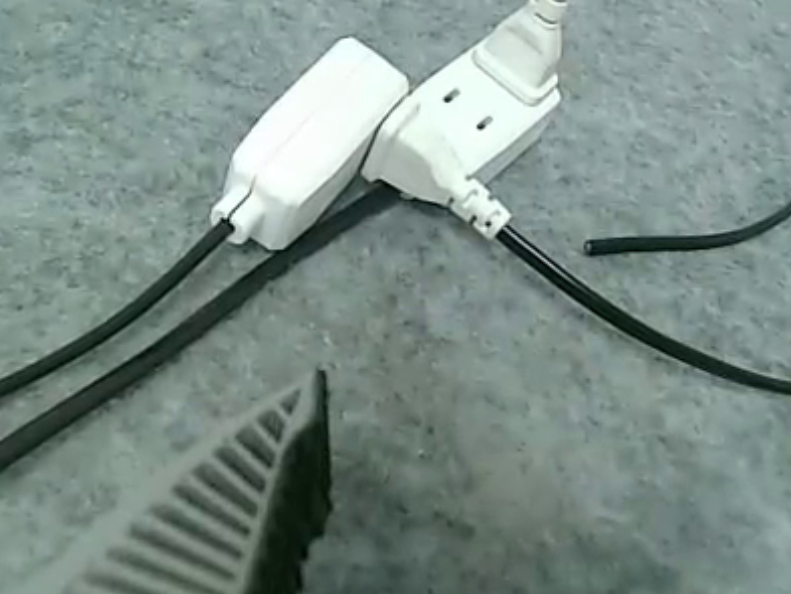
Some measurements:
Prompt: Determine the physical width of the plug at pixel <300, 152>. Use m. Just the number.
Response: 0.025

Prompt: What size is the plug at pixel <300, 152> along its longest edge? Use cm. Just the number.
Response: 5.7

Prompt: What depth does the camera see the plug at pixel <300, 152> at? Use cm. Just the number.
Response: 20.3

